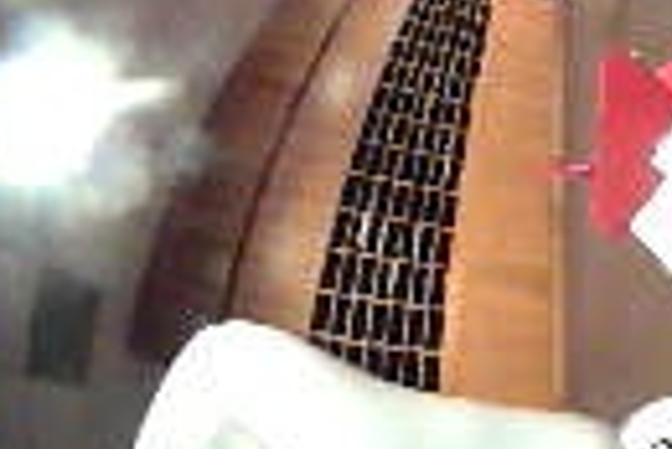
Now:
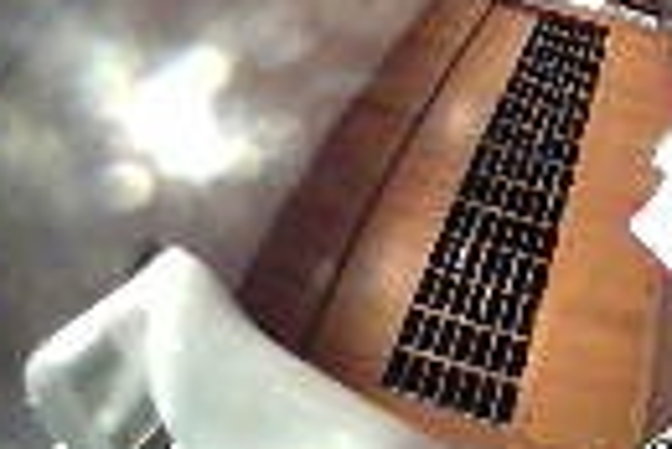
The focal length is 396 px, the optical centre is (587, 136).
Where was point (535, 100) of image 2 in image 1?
[421, 63]
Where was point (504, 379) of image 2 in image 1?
[424, 353]
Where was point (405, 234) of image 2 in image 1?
[301, 213]
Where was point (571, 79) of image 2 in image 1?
[457, 41]
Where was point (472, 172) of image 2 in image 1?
[364, 142]
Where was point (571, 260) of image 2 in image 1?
[474, 225]
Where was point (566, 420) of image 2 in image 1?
[484, 382]
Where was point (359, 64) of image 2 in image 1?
[238, 32]
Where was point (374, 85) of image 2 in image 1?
[252, 53]
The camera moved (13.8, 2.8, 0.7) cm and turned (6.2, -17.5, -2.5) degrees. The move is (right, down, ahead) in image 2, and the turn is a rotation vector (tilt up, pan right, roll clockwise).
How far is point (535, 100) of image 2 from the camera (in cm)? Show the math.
Match in image 1: (421, 63)
Lens distortion: too large to triangulate
Depth by eye ~ 366.7 cm
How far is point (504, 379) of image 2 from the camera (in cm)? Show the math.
Match in image 1: (424, 353)
Lens distortion: too large to triangulate
Depth by eye ~ 257.5 cm
